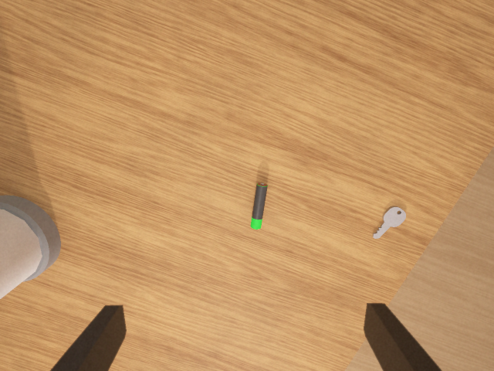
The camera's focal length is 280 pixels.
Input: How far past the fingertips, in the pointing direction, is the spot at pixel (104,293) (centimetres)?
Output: 19.5 centimetres in the pointing direction.
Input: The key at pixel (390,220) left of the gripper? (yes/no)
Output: No.
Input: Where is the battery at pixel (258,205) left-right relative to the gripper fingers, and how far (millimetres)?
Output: Maybe 13 millimetres right.
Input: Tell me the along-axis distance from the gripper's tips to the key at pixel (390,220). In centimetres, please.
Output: It's 17.1 centimetres.
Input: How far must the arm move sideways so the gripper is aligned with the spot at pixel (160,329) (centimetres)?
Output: Looks like 9.7 centimetres left.
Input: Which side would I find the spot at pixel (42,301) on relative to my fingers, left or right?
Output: The spot at pixel (42,301)? left.
